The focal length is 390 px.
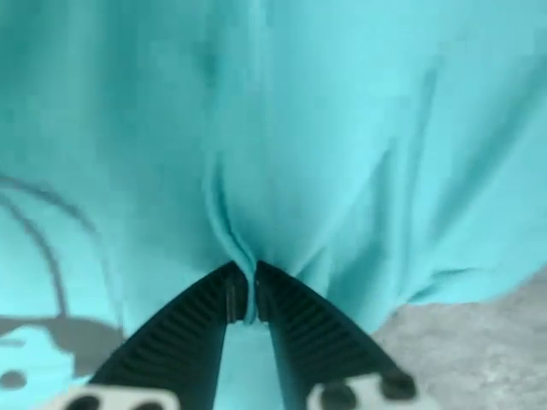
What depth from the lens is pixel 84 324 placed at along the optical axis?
0.434ft

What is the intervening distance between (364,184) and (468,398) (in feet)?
0.411

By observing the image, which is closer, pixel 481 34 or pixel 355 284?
pixel 481 34

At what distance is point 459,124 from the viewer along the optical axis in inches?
4.64

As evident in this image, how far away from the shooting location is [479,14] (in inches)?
4.07

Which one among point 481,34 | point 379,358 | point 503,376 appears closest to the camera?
point 379,358

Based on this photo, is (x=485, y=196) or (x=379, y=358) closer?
(x=379, y=358)

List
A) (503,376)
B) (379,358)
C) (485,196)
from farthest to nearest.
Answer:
(503,376) → (485,196) → (379,358)

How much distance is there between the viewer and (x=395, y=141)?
0.390ft

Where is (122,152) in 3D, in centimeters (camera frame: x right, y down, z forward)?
(-4.4, -1.6, 11.5)

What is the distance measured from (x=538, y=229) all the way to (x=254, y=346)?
10.8cm

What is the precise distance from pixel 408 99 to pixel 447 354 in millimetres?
113

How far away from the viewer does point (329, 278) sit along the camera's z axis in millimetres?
136

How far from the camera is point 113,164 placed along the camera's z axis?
11.5cm

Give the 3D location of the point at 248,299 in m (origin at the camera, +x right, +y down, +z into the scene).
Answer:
(-0.008, 0.030, 0.125)

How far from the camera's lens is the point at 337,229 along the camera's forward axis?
0.424ft

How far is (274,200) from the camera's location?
124mm

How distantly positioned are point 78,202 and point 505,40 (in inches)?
5.18

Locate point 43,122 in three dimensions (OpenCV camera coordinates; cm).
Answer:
(-6.4, -2.3, 10.8)

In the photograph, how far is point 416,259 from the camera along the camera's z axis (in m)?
0.134

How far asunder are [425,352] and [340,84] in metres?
0.120

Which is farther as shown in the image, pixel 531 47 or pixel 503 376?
pixel 503 376

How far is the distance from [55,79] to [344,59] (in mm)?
79
